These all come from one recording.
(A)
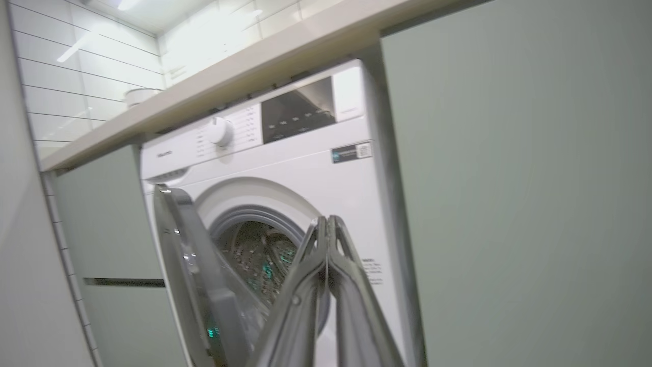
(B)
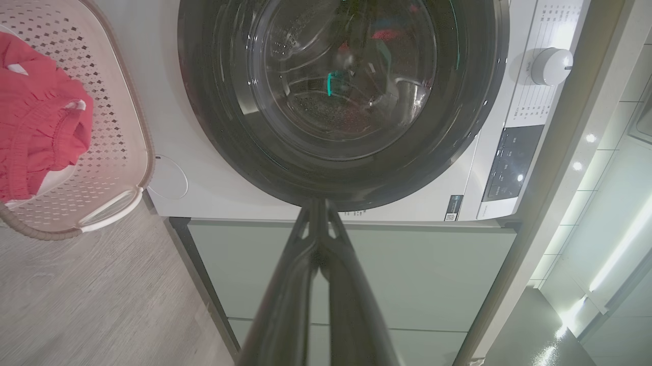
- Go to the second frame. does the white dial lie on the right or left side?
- Right.
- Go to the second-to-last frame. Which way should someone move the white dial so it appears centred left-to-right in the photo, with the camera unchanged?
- Right.
